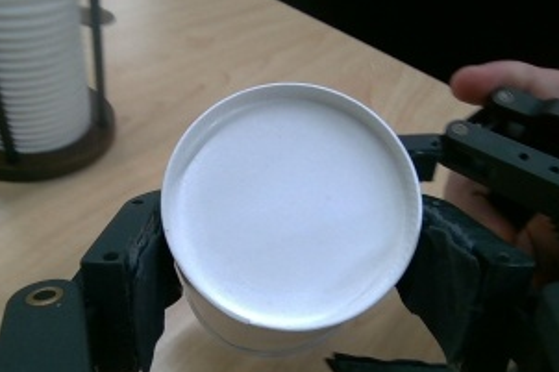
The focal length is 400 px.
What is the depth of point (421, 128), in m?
0.38
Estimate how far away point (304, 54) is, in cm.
44.9
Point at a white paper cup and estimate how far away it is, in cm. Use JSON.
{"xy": [291, 191], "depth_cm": 9.2}
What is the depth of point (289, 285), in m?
0.09
